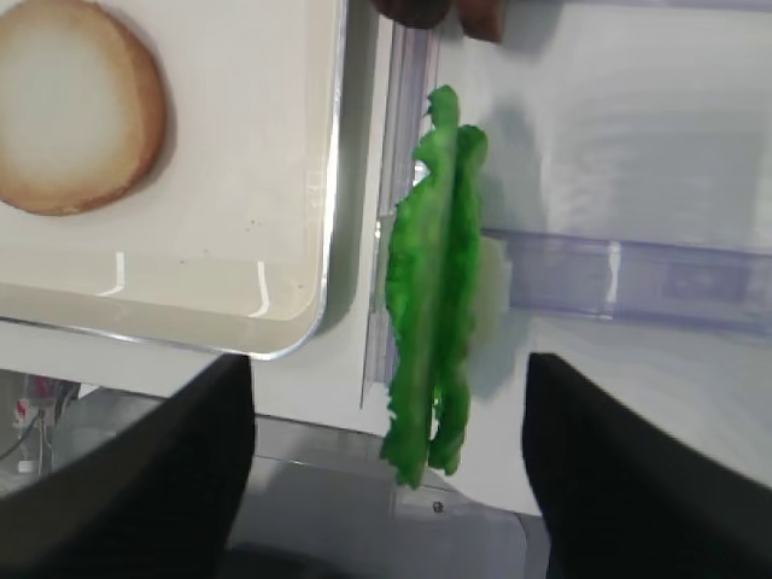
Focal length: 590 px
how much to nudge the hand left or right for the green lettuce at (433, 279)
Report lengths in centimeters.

1.1 centimeters right or so.

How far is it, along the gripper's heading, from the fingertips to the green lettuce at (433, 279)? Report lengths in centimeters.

Something like 2.8 centimeters.

